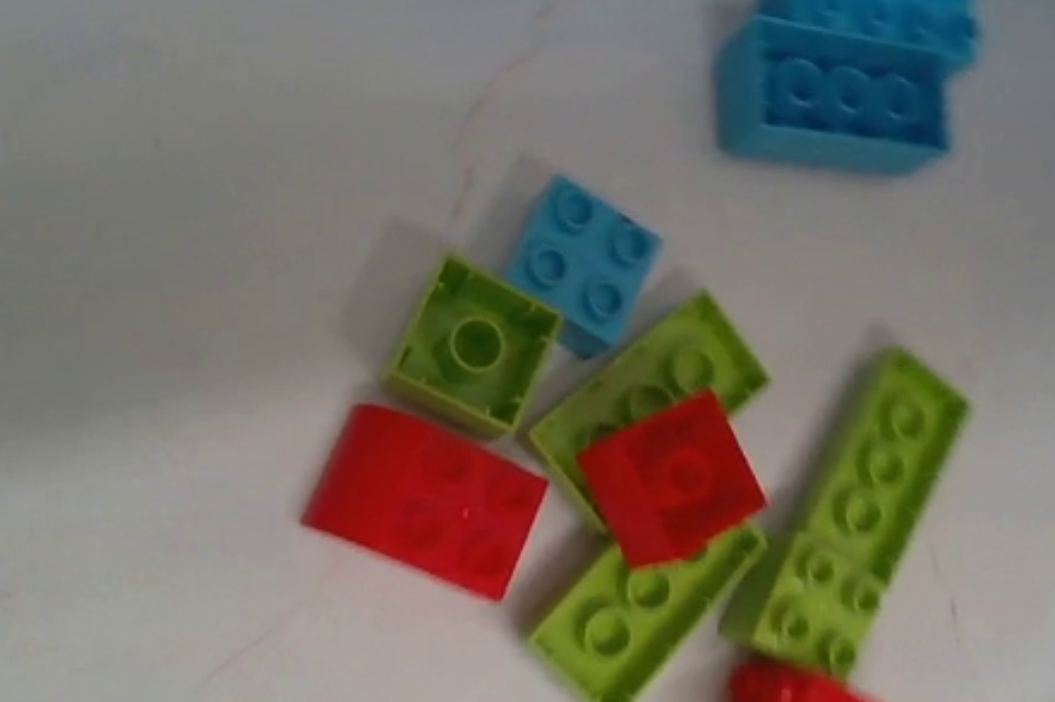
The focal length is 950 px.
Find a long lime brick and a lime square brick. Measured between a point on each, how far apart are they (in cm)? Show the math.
Long lime brick: at (622, 616), depth ≈ 23.4 cm
Lime square brick: at (473, 351), depth ≈ 22.4 cm
Gap in the image plane ≈ 7.4 cm
Depth gap = 23.4 - 22.4 = 1.0 cm
Total distance = √(gap in the image plane² + depth gap²) = √(7.4² + 1.0²) = 7.5 cm
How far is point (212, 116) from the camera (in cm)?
21.9
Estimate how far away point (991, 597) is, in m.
0.291
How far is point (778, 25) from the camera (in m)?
0.250
